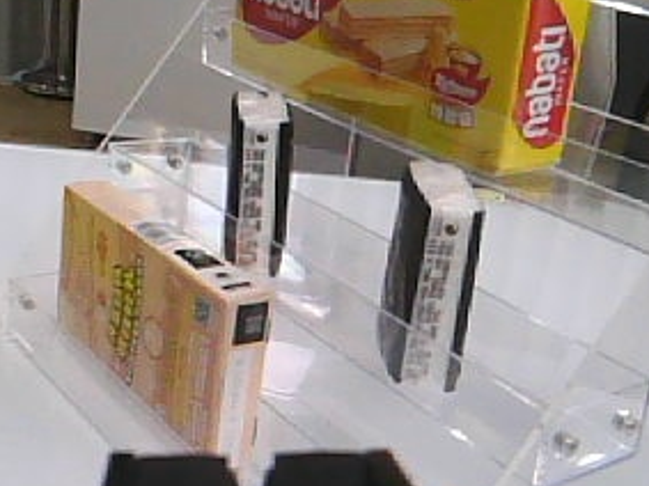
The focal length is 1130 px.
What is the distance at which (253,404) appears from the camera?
1.578ft

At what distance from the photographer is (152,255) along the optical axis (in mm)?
496

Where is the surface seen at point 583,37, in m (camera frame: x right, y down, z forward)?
(0.107, -0.086, 0.482)

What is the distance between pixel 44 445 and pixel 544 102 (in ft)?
0.849

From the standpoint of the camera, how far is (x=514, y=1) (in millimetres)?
437

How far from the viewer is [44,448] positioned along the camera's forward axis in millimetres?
491

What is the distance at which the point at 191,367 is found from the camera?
481 millimetres

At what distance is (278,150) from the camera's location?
0.490 metres

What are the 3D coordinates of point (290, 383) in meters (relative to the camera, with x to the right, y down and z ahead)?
(-0.017, 0.070, 0.561)

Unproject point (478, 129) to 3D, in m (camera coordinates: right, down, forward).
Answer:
(0.062, -0.046, 0.462)

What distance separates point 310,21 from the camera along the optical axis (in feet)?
1.740

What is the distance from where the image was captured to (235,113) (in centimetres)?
50.3

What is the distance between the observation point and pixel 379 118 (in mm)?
505
